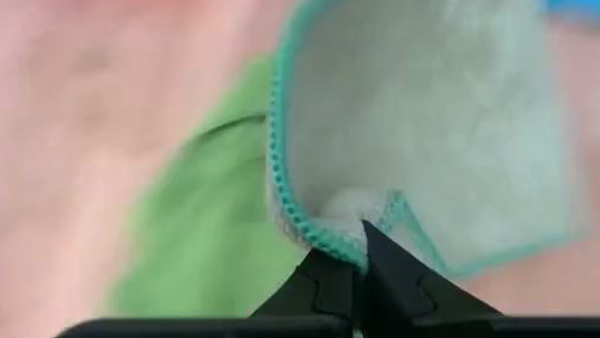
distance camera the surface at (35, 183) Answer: 33.1 centimetres
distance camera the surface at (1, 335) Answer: 30.1 centimetres
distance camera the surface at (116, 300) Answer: 30.4 centimetres
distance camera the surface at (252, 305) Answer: 31.4 centimetres
